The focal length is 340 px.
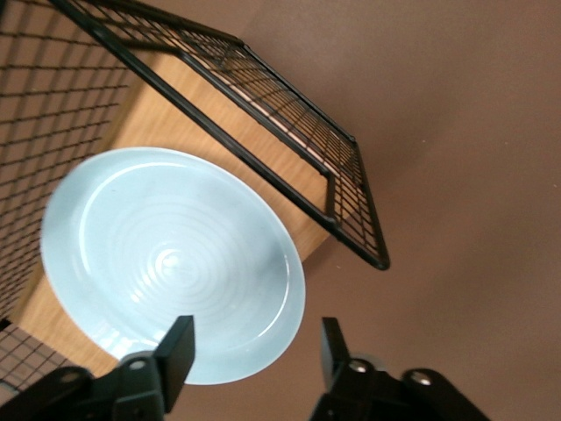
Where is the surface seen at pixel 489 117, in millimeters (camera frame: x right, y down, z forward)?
(200, -91, 324)

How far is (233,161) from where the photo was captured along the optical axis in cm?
22.0

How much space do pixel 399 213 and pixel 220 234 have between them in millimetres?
226

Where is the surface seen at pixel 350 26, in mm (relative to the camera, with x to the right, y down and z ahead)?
(63, -173, 315)

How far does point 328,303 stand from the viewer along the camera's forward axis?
17.15 inches

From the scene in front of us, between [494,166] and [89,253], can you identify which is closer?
[89,253]

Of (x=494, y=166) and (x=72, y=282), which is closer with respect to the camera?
(x=72, y=282)

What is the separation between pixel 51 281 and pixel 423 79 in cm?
35.5

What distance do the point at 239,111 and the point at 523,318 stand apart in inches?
16.22

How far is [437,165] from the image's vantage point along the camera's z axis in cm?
34.9

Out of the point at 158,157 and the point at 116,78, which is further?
the point at 116,78

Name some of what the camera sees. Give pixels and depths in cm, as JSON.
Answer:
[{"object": "plate", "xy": [167, 264], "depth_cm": 24.1}]

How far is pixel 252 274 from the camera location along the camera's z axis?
23.1 cm

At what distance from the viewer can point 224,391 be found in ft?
1.733

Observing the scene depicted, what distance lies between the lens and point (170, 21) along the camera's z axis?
0.188 meters

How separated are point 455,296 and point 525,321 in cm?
8.8

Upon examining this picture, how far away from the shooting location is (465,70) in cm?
31.3

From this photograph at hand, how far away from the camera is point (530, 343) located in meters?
0.410
